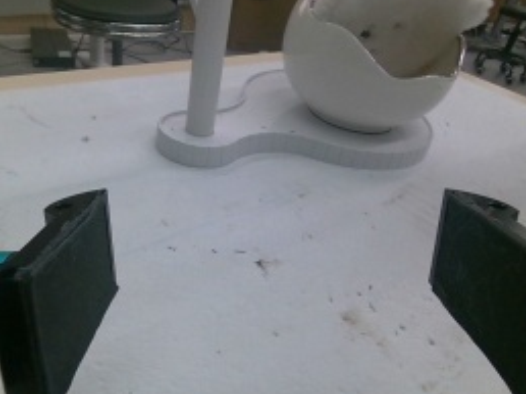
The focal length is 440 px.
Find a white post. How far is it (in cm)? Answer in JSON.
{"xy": [211, 33], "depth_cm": 27.0}
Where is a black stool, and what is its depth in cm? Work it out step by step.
Pixel: (119, 13)
Edge pixels: (64, 25), (178, 25)
Apparent size = 178 - 64 = 114 px
Physical size ~ 27.0 cm
Depth = focal length * physical size / apparent size = 440 * 27.0 / 114 = 104.2 cm
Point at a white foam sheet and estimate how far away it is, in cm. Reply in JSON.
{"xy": [280, 348], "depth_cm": 19.1}
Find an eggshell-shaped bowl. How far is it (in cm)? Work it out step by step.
Pixel: (365, 101)
Edge pixels: (285, 31), (440, 99)
Apparent size = sqrt((440 - 285)**2 + (99 - 31)**2) = 169 px
Physical size ~ 12.6 cm
Depth = focal length * physical size / apparent size = 440 * 12.6 / 169 = 32.8 cm
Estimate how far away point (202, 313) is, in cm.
20.0
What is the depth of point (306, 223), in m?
0.267
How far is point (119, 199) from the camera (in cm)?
25.7
